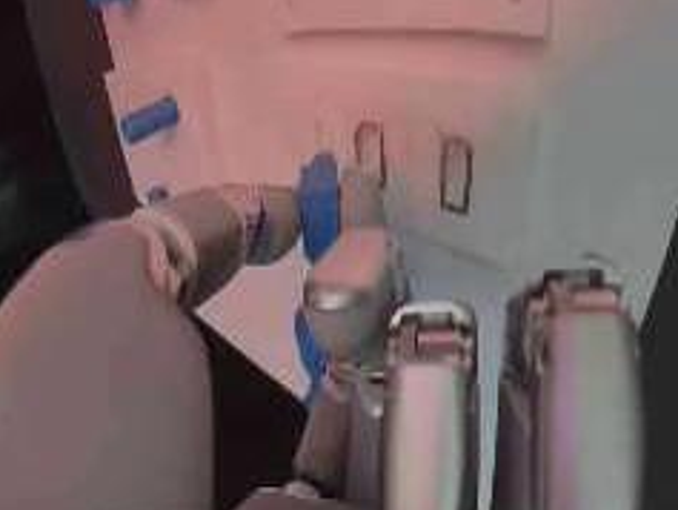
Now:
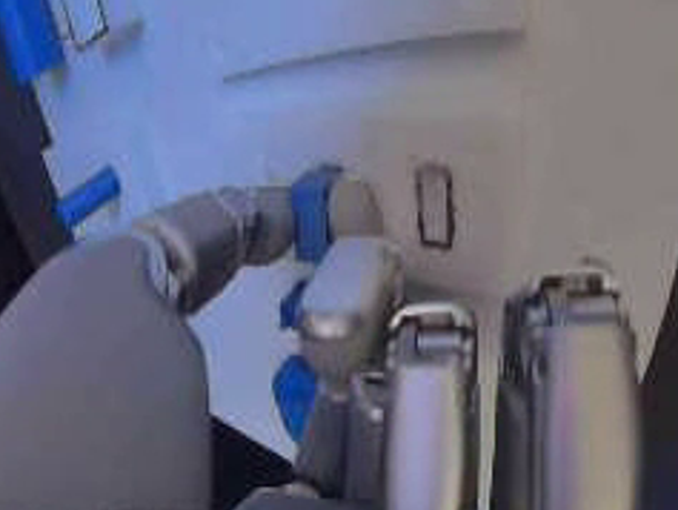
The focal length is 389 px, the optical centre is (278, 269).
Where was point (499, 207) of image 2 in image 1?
[510, 186]
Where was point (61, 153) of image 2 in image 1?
[124, 78]
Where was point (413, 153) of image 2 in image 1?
[440, 126]
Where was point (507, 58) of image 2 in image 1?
[529, 59]
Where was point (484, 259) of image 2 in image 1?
[497, 229]
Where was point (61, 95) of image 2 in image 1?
[130, 25]
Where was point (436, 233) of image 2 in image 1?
[455, 199]
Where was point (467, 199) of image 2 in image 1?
[484, 174]
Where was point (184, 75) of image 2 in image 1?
[252, 25]
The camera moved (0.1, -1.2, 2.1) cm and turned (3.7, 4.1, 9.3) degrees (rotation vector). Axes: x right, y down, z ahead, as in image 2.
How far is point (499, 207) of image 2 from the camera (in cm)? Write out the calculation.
Match in image 1: (510, 186)
Lens distortion: too large to triangulate
Depth by eye ≈ 10.5 cm
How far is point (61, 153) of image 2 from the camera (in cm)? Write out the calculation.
Match in image 1: (124, 78)
Lens distortion: too large to triangulate
Depth by eye ≈ 27.2 cm
